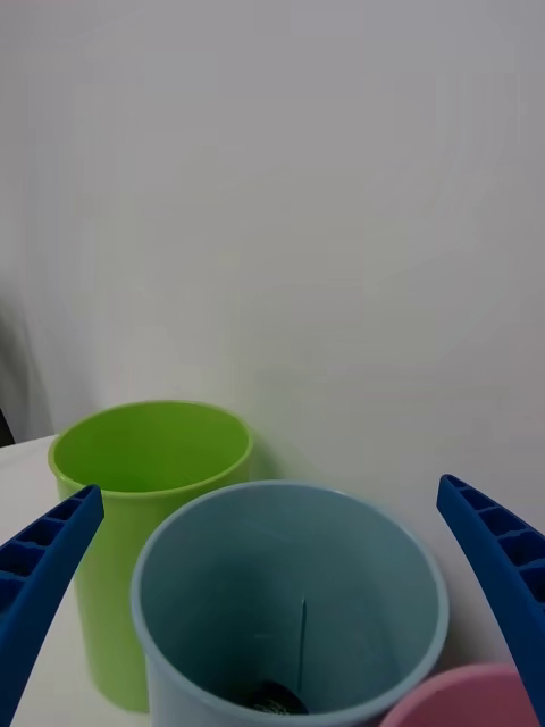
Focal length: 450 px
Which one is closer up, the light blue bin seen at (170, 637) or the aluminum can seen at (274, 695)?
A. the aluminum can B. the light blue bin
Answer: B.
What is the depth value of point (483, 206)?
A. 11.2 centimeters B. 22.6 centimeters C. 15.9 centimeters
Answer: B.
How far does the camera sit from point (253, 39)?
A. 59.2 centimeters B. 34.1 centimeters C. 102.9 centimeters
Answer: B.
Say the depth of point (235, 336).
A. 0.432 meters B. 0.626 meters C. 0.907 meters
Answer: A.
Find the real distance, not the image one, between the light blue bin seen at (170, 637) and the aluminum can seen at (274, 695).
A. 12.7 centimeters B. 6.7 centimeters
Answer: A.
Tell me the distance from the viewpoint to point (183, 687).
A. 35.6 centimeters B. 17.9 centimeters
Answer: B.
